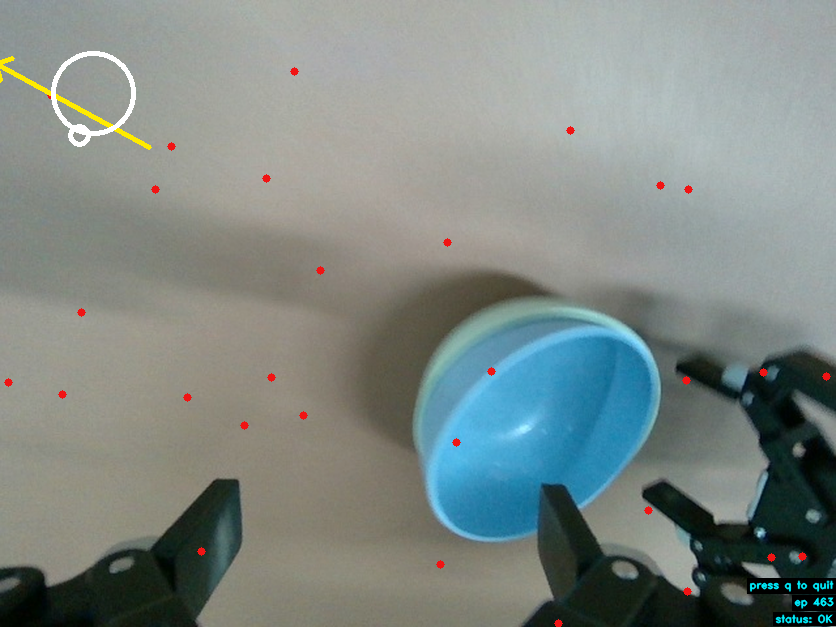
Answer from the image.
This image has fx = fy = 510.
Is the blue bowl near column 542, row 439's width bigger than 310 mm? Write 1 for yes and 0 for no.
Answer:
0
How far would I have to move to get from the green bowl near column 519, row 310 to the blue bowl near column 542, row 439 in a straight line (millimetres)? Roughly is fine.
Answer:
105 mm
